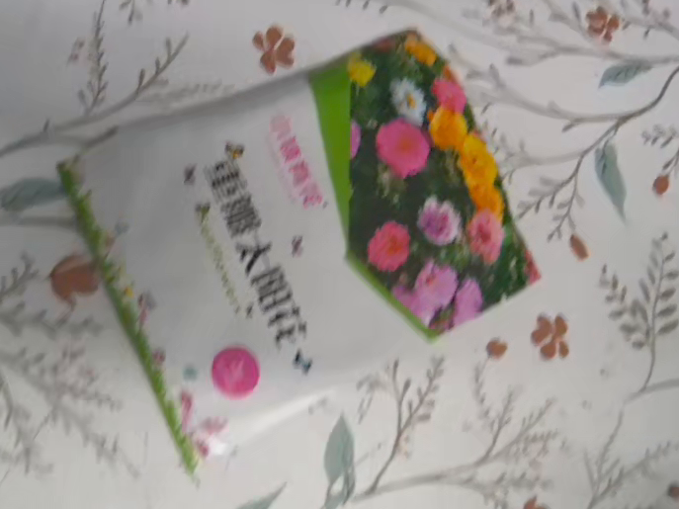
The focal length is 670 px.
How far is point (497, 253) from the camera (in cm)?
24.3
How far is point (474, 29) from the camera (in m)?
0.267
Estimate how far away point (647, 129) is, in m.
0.275
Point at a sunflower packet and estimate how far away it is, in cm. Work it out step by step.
Position in the image: (300, 233)
Opposite edges: (118, 316), (490, 150)
Size in pixels = sqrt((490 - 118)^2 + (316 - 150)^2) = 407 px
True size ≈ 14.8 cm
Depth = focal length * true size / size in pixels = 670 * 14.8 / 407 = 24.4 cm
